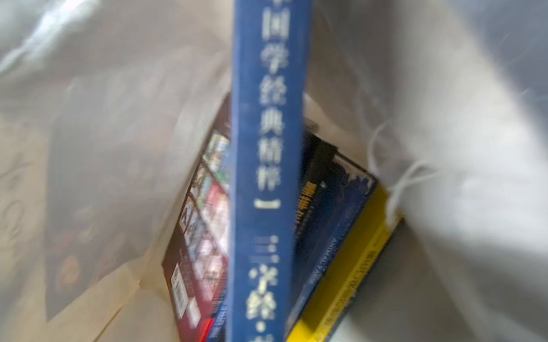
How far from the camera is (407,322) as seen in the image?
0.190m

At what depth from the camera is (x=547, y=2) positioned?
0.183 metres

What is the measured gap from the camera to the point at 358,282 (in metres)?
0.198

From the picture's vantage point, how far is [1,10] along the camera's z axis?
0.267 ft

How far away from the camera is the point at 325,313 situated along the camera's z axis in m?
0.197

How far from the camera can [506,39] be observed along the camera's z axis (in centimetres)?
19.4

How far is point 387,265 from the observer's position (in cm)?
20.9

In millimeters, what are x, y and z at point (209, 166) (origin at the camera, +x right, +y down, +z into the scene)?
(-60, -4, 261)

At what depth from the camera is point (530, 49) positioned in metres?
0.183

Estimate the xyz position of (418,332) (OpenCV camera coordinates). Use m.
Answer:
(0.084, 0.091, 0.184)

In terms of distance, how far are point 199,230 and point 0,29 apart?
0.593 ft

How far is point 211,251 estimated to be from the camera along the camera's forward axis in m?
0.216

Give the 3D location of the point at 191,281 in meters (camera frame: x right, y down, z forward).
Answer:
(-0.069, 0.085, 0.231)
